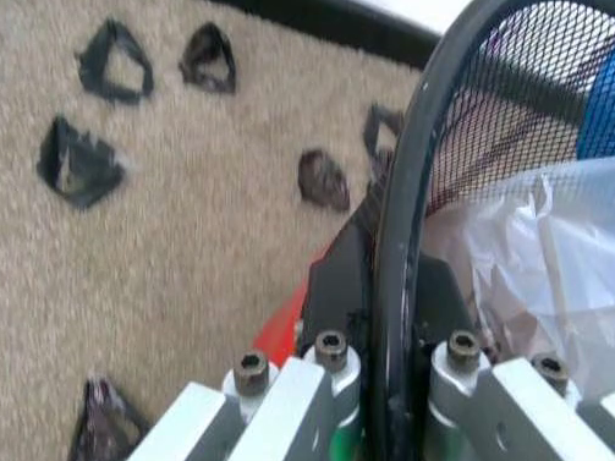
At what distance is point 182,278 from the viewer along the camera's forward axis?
0.355 meters

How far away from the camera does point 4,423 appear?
28.8 cm

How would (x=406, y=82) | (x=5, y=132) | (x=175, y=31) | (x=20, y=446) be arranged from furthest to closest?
(x=406, y=82) > (x=175, y=31) > (x=5, y=132) > (x=20, y=446)

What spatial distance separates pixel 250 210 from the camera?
393 mm

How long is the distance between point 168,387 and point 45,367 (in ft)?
0.281

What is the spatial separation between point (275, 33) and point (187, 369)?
0.290m

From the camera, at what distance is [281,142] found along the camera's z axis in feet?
1.402

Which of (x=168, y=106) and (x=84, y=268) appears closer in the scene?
(x=84, y=268)

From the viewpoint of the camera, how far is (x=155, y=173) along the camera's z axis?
1.222 ft

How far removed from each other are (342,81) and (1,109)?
0.325 metres

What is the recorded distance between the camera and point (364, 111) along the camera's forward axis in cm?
47.7

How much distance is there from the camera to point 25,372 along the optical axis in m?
0.300

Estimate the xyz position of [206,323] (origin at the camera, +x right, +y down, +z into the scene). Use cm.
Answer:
(-8.7, 6.1, 35.1)

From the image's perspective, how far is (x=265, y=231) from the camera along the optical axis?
1.292ft

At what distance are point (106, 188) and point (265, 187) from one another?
14.0cm

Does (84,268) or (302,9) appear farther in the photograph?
(302,9)

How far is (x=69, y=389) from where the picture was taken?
1.002 ft

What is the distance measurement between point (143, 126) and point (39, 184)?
8.9cm

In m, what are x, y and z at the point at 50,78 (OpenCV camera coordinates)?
(-0.220, -0.097, 0.363)

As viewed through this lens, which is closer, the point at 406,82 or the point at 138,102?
the point at 138,102

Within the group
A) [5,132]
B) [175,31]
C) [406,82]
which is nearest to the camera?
[5,132]

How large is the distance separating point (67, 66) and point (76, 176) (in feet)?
0.263

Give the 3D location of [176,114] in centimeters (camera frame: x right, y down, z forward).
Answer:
(-12.4, -8.2, 39.4)
